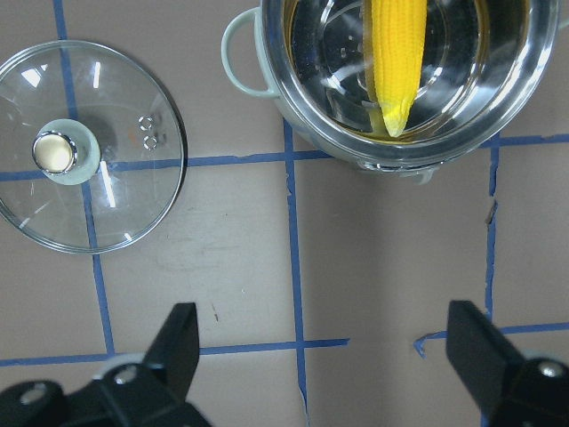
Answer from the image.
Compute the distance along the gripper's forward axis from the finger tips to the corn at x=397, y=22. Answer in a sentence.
Projected onto the approach axis, the distance from the fingertips to the corn at x=397, y=22 comes to 0.248 m.

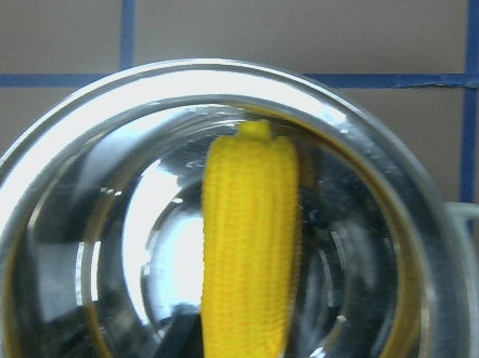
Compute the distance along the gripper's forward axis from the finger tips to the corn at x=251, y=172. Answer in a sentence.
Projected onto the approach axis, the distance from the fingertips to the corn at x=251, y=172 comes to 0.101 m.

